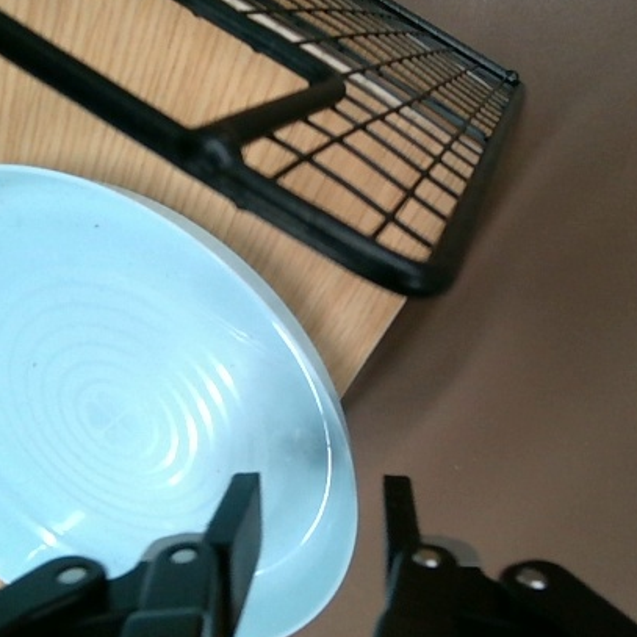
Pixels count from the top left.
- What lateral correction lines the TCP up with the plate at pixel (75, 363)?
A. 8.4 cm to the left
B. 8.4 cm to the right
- A
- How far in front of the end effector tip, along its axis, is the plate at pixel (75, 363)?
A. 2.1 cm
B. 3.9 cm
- B
